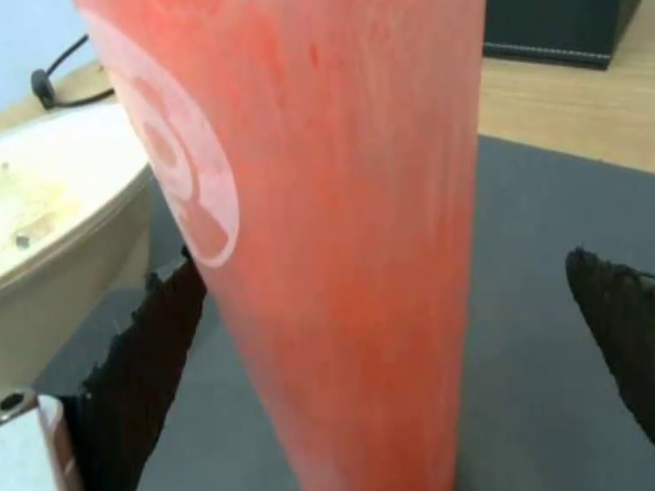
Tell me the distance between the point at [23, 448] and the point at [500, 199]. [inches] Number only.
10.4
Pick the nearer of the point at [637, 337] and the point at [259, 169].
point at [259, 169]
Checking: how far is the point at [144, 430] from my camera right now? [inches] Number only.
3.7
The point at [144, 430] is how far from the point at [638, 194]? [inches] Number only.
11.1
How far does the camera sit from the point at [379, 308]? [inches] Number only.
3.3
